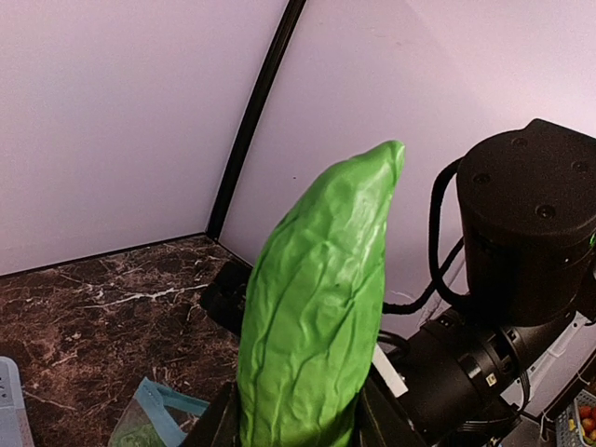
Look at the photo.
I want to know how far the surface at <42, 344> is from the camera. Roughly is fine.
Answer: 33 centimeters or so.
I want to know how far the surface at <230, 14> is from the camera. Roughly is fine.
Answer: 58 centimeters or so.
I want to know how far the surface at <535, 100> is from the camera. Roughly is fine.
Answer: 47 centimeters or so.
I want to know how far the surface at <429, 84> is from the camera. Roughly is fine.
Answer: 58 centimeters or so.
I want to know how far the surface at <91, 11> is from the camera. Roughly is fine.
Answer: 35 centimeters or so.
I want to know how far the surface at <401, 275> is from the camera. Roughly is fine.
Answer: 66 centimeters or so.
